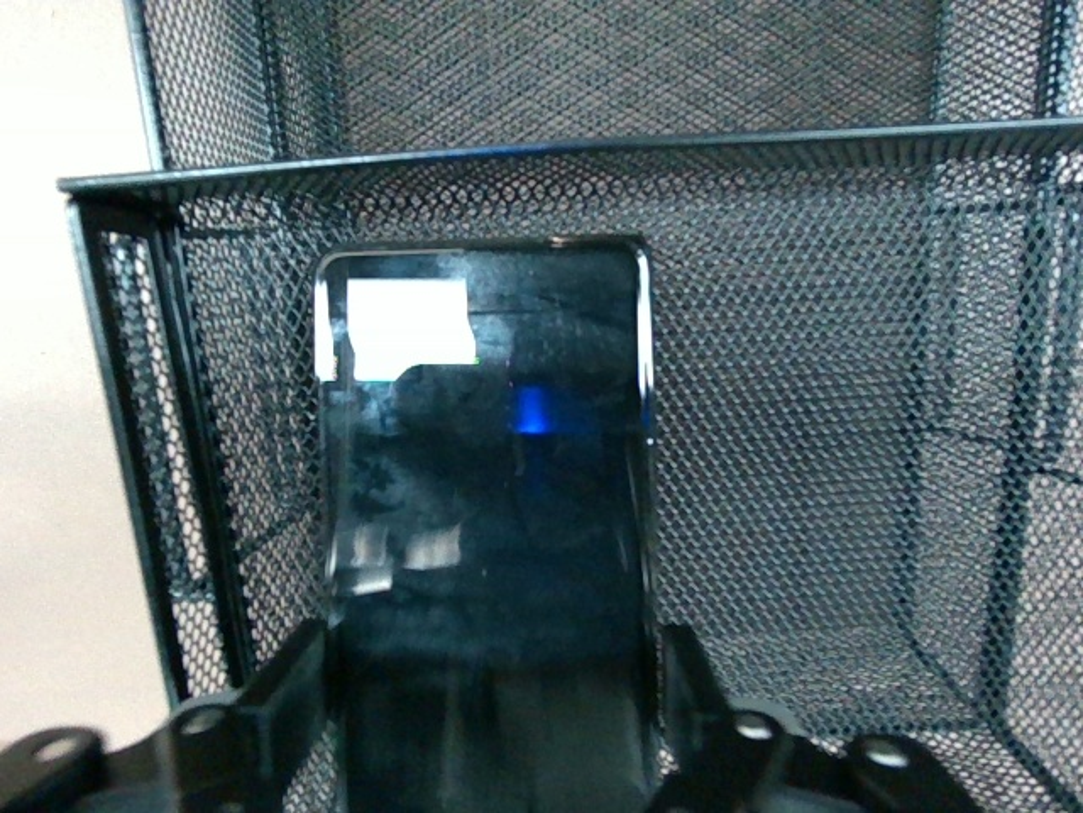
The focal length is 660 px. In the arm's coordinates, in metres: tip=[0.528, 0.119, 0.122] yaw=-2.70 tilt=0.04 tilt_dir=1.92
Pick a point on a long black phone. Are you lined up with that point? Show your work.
Long black phone: pixel (486, 510)
Where the gripper would land: (502, 647)
Error right in the picture ~ -0.002 m
Error up in the picture ~ 0.041 m
Picture right, in the arm's axes = (cos(yaw), sin(yaw)) = (cos(-2.70), sin(-2.70)) = (-0.904, -0.427)
Picture up, in the arm's axes = (-sin(yaw), cos(yaw)) = (0.427, -0.904)
Move = error right * picture right + error up * picture up = -0.002 * (-0.904, -0.427) + 0.041 * (0.427, -0.904) = (0.019, -0.036) m
New position = tip + move = (0.528, 0.119) + (0.019, -0.036) = (0.547, 0.083) m
Length of the move = sqrt(0.019**2 + (-0.036)**2) = 0.041 m
Lined up (within 0.02 m)? 0.041 >= 0.02, so no
